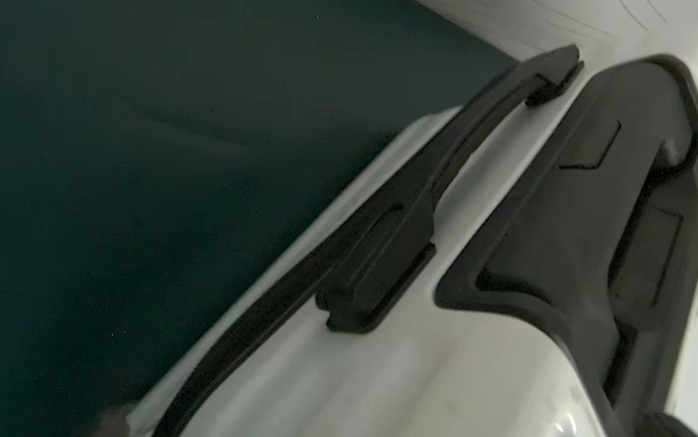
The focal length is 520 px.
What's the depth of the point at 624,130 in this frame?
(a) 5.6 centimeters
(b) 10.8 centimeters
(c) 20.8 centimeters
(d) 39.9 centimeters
(c)
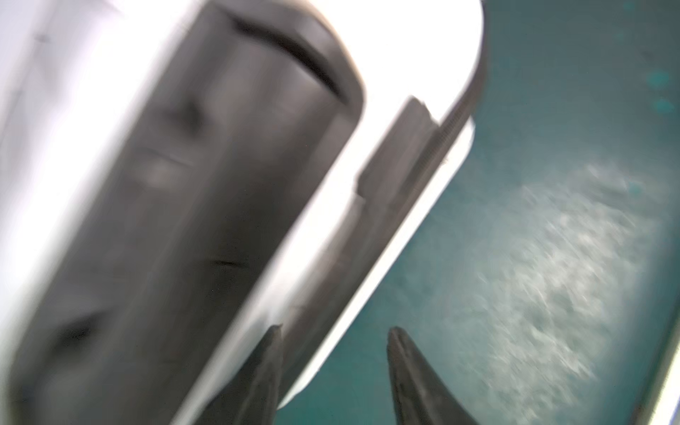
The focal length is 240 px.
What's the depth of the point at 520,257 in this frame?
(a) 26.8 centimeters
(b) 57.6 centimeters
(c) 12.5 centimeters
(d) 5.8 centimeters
(a)
